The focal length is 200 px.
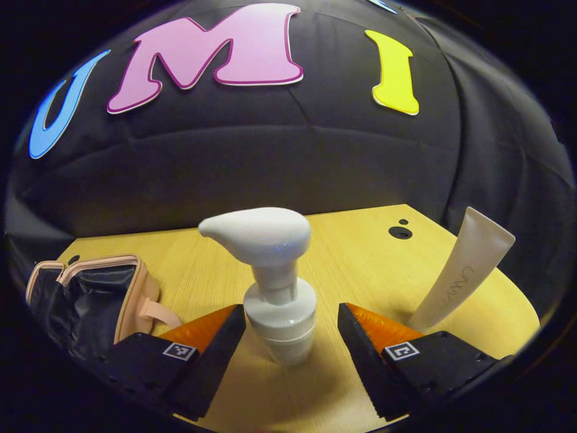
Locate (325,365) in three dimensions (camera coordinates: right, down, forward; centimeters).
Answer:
(3.6, 17.6, 14.3)

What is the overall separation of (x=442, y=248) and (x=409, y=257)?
10.0 centimetres

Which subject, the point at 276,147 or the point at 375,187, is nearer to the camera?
the point at 276,147

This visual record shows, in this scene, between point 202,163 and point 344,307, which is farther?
point 202,163

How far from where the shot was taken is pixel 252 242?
0.077 meters

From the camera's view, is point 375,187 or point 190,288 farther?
point 375,187

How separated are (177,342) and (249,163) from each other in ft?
1.088

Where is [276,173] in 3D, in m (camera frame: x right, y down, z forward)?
(-0.024, -0.093, 0.365)

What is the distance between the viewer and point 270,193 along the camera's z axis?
0.391m

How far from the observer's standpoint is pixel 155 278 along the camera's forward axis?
27.3 cm

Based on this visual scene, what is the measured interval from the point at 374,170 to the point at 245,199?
0.968ft

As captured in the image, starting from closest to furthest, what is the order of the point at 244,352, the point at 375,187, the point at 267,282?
the point at 267,282, the point at 244,352, the point at 375,187

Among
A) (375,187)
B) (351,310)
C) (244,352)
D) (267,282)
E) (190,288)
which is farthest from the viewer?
(375,187)

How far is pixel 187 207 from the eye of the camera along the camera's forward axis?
38.5cm

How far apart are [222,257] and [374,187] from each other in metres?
0.383

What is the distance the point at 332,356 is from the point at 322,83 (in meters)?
0.457

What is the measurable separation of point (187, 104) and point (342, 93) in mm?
277

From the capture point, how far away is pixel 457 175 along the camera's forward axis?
476mm

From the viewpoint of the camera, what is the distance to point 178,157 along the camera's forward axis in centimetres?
30.7

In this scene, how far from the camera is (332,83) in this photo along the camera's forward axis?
270 mm

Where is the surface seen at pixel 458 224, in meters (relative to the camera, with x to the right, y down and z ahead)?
(0.621, 0.029, 0.509)

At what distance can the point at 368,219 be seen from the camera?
431mm

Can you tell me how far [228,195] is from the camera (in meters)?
0.380
